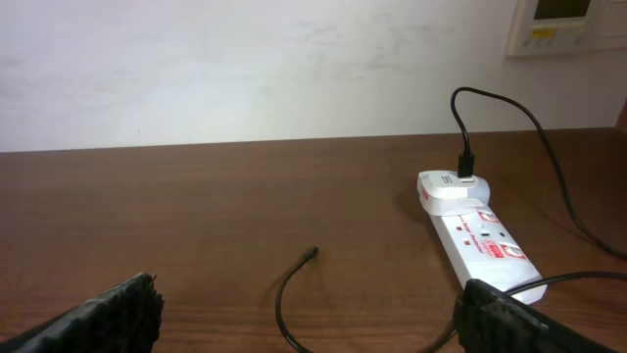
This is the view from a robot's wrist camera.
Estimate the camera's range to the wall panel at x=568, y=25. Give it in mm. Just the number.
507
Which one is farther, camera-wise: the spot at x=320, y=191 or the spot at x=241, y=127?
spot at x=241, y=127
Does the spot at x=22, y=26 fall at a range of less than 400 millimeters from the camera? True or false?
false
